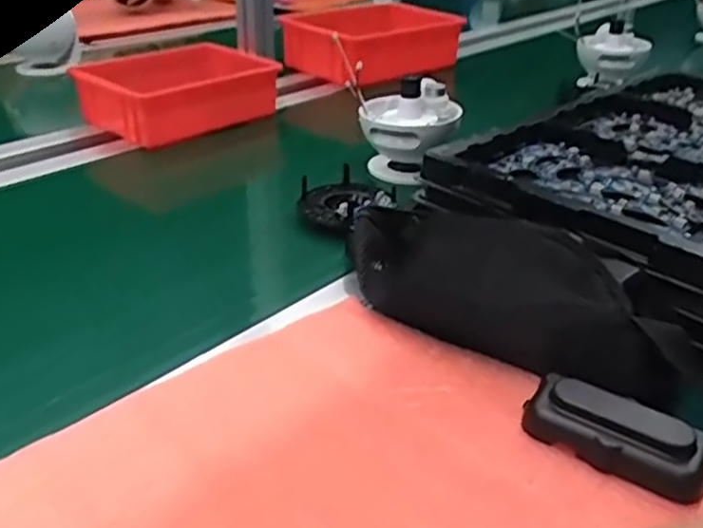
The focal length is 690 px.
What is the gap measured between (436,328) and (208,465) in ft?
0.659

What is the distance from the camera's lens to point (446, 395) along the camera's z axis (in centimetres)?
46.4

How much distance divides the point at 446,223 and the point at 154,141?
48.8 centimetres

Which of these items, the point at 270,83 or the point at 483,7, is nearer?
the point at 270,83

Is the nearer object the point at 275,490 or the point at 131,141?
the point at 275,490

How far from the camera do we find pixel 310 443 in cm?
42.1

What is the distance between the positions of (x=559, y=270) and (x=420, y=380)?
12.4cm

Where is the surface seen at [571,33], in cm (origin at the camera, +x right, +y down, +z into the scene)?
(36.9, -38.6, 115.0)

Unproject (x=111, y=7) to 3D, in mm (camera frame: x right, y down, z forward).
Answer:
(-534, -572, 1529)

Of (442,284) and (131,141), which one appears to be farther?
(131,141)

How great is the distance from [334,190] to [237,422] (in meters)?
0.363

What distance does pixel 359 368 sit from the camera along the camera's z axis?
0.486 m

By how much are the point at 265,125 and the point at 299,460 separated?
710 mm

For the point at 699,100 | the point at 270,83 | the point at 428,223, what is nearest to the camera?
the point at 428,223

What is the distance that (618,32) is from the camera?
1145 millimetres

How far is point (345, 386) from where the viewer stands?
47.2cm

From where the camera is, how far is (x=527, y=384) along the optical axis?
0.465 metres

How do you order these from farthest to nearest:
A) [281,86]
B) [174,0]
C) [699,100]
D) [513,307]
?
[174,0] → [281,86] → [699,100] → [513,307]

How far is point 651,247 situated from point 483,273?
0.412 feet

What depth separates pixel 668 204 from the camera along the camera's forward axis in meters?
0.591

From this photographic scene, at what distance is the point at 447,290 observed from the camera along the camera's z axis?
0.513m

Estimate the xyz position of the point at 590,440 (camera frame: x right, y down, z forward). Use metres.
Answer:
(0.142, 0.104, 0.407)

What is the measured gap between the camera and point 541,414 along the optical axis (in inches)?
16.63
